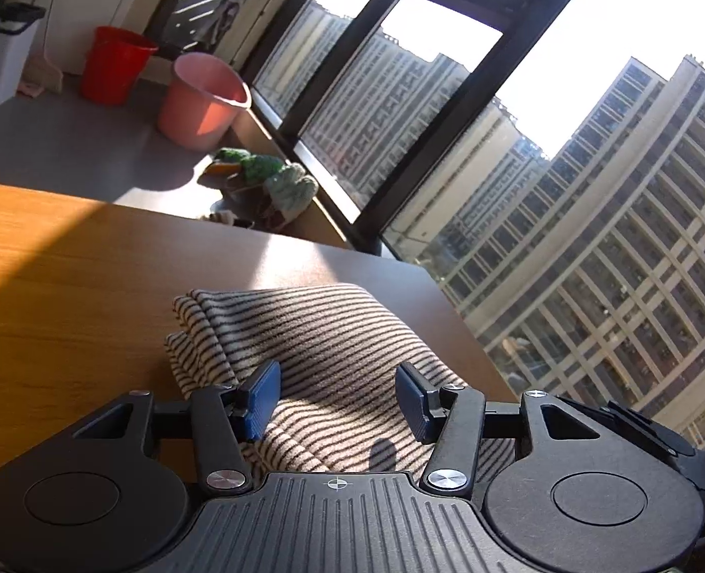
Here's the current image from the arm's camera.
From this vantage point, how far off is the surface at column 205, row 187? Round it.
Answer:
Depth: 134 cm.
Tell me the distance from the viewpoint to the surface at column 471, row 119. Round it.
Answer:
It's roughly 105 cm from the lens.
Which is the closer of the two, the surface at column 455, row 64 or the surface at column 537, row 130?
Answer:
The surface at column 537, row 130 is nearer.
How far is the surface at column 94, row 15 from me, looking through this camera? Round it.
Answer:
The depth is 111 cm.
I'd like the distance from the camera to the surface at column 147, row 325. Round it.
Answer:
It's about 18 cm away.
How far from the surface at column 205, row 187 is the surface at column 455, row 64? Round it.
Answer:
They're about 103 cm apart.
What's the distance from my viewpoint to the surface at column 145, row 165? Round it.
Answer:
It's roughly 121 cm from the lens.
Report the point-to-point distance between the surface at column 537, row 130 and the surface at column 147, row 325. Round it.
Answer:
Somewhere around 111 cm.
